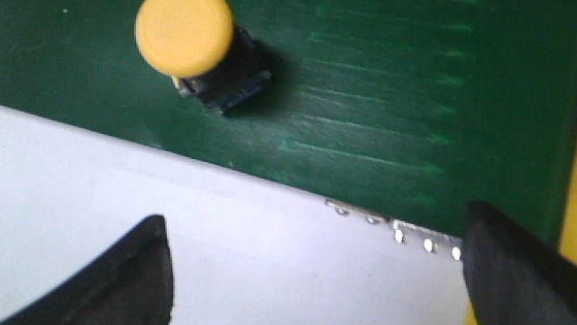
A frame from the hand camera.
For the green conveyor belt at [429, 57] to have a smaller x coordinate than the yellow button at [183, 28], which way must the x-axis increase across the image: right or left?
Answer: left
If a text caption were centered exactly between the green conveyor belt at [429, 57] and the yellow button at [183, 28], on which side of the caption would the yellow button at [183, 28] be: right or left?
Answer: left
